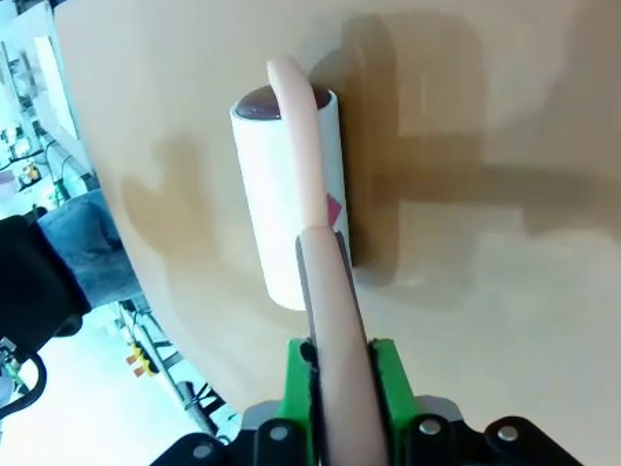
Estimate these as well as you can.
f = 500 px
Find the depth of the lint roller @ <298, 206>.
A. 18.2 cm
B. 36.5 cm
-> A
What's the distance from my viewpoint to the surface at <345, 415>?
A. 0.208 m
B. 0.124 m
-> B
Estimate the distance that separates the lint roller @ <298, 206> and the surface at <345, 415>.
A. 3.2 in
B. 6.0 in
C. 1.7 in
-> A
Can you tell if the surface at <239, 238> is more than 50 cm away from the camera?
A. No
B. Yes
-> A
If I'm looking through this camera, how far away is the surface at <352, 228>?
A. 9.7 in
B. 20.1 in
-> A
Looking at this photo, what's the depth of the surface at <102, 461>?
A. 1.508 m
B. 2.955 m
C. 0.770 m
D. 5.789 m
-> B
